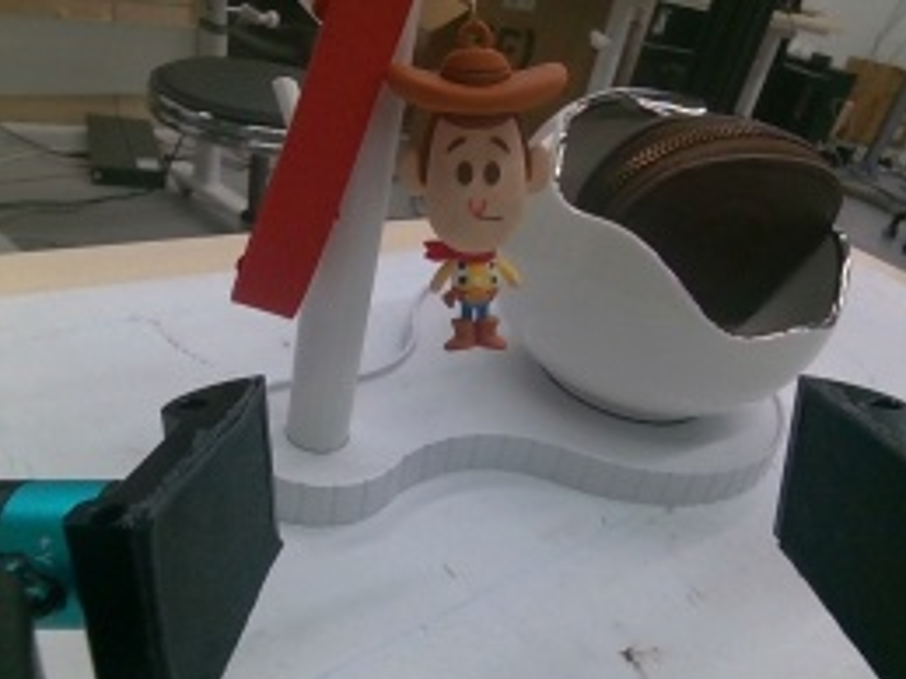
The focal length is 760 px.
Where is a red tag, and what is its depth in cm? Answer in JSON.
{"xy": [285, 274], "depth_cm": 18.7}
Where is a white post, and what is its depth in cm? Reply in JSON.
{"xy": [334, 306], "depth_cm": 21.6}
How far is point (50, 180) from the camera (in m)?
1.922
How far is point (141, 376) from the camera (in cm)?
27.4
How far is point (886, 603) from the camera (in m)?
0.084
